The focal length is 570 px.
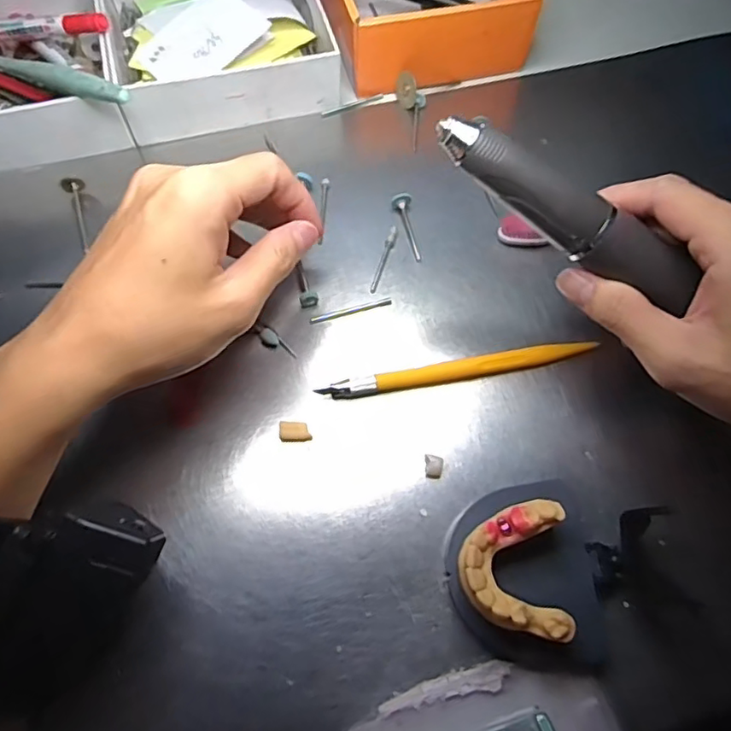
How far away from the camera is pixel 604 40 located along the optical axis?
45.0 cm

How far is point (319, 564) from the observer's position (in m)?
0.25

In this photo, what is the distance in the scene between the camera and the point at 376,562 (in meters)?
0.25

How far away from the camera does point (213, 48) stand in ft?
1.14

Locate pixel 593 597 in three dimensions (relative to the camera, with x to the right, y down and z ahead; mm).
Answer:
(95, 96, 236)

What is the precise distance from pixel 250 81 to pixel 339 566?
27.4 centimetres

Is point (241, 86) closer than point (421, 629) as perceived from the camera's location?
No

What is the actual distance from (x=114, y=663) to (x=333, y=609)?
0.09 m

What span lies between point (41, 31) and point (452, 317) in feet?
0.99

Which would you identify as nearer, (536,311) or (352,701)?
(352,701)

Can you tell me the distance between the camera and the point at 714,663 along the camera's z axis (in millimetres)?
238

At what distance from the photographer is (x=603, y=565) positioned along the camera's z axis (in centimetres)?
24.1

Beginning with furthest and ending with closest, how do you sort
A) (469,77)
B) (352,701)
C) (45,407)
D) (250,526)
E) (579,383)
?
1. (469,77)
2. (579,383)
3. (250,526)
4. (352,701)
5. (45,407)

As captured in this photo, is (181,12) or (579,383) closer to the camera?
(579,383)

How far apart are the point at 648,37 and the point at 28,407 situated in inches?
19.64

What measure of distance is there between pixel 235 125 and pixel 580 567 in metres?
0.31

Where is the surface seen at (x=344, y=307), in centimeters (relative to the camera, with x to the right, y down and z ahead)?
(-1.1, -3.1, 30.0)

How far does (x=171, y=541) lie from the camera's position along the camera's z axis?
0.25 m

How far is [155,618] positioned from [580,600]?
0.579ft

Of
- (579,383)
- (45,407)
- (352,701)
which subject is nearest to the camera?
(45,407)

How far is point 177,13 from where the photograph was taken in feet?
1.18

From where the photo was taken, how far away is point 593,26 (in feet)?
1.49

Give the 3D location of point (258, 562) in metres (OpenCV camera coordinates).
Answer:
(-0.047, 0.086, 0.250)
